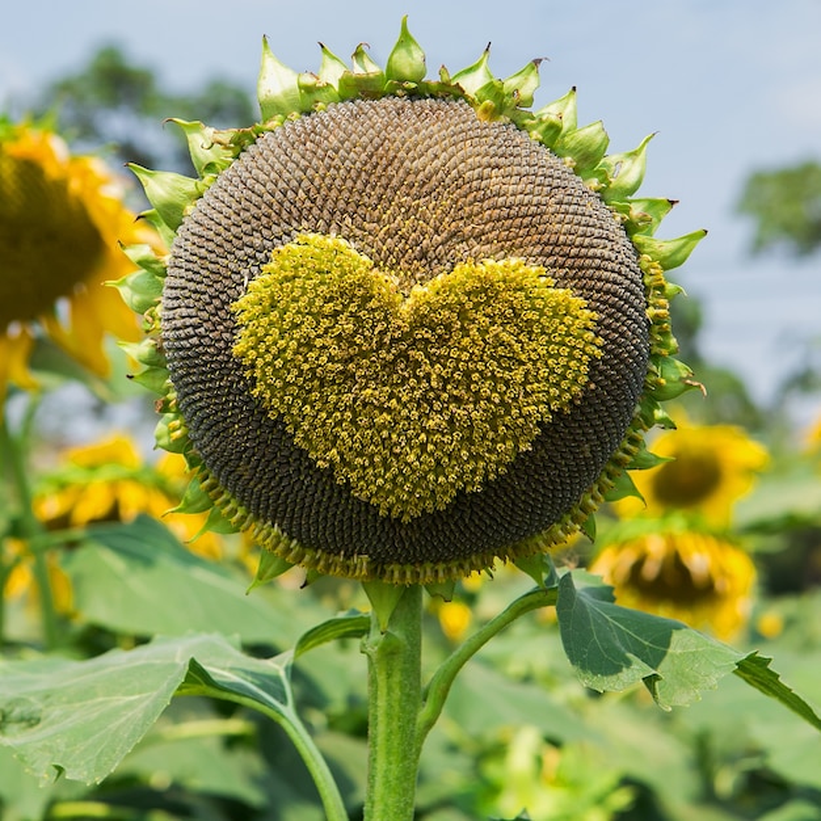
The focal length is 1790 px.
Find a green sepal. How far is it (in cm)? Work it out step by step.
Location: (277, 87)
Endpoints: (265, 37), (283, 116)
Size in pixels = √((283 − 265)² + (116 − 37)²) = 81 px
Real size ≈ 3.3 cm
Depth = focal length × real size ÷ size in pixels = 1790 × 3.3 ÷ 81 = 72.9 cm
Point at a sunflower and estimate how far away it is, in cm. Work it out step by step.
Location: (407, 316)
Endpoints: (123, 293), (670, 336)
Size in pixels = √((670 − 123)² + (336 − 293)²) = 549 px
Real size ≈ 21.3 cm
Depth = focal length × real size ÷ size in pixels = 1790 × 21.3 ÷ 549 = 69.4 cm
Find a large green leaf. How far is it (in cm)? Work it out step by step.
Location: (169, 588)
Endpoints: (67, 559), (298, 624)
Size in pixels = √((298 − 67)² + (624 − 559)²) = 240 px
Real size ≈ 15.4 cm
Depth = focal length × real size ÷ size in pixels = 1790 × 15.4 ÷ 240 = 114.9 cm
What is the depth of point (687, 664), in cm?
70.4
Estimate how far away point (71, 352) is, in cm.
137.5
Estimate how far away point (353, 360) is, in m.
0.673
